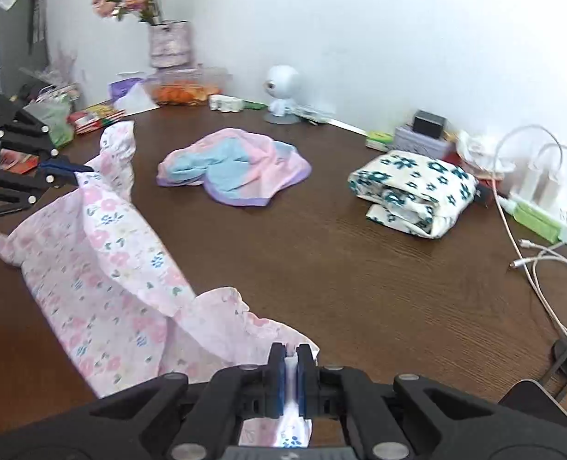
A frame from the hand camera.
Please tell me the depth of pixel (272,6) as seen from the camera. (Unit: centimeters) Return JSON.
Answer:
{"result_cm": 73.2}
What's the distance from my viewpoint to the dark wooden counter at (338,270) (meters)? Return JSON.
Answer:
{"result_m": 0.369}
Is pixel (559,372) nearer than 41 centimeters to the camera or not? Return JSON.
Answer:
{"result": true}
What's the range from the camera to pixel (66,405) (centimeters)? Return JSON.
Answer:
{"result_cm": 22.3}
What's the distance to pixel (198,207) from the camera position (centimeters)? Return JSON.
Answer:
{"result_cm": 46.7}
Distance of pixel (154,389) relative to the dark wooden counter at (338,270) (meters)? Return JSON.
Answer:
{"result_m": 0.306}
